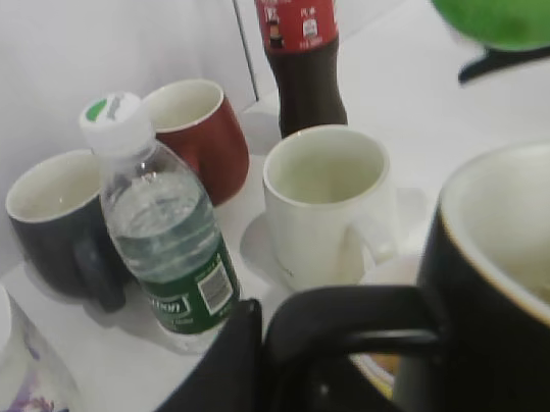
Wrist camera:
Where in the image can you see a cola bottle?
[302, 52]
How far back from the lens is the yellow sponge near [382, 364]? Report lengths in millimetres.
yellow sponge not found
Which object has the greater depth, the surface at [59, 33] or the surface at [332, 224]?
surface at [59, 33]
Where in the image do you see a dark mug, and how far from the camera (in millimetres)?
[59, 221], 318 millimetres
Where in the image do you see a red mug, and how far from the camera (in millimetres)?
[202, 133], 390 millimetres
